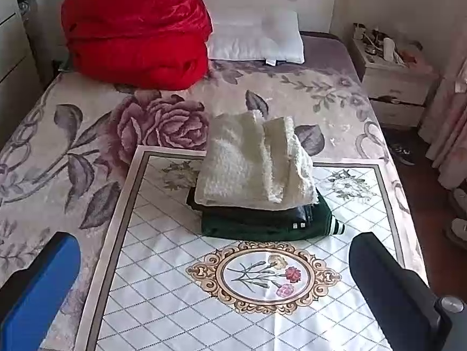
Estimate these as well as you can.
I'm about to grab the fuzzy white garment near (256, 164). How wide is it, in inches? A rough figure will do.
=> 10 in.
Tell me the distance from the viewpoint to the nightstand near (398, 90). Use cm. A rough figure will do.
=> 163 cm.
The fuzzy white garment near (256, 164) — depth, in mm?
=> 773 mm.
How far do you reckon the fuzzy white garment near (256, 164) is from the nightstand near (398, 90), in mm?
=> 1330 mm.
